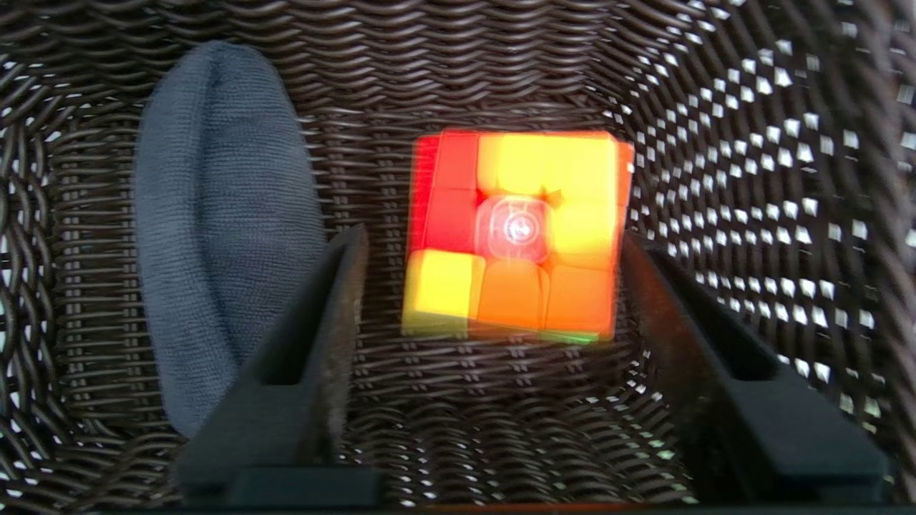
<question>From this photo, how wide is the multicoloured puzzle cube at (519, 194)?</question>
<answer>Best guess: 6.2 cm.</answer>
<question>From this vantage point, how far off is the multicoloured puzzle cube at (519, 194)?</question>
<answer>Somewhere near 13.5 cm.</answer>
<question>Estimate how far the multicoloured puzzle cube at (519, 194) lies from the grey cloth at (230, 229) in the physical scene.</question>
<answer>The distance is about 8.6 cm.</answer>
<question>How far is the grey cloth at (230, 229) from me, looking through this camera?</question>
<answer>13.5 cm or so.</answer>
